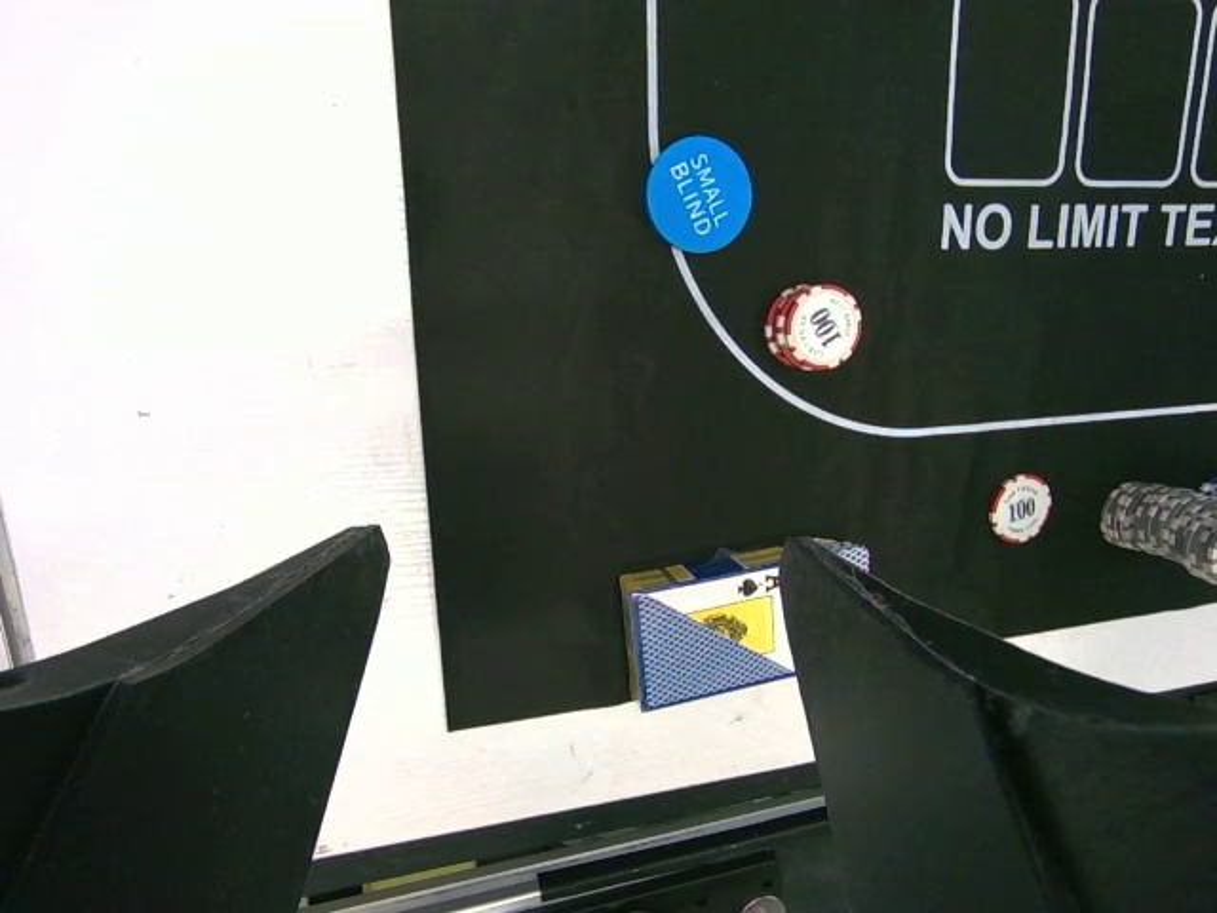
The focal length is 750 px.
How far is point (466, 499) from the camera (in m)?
0.341
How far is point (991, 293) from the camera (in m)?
0.388
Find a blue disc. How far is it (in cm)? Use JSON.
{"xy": [698, 185], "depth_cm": 33.3}
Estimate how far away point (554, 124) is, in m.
0.316
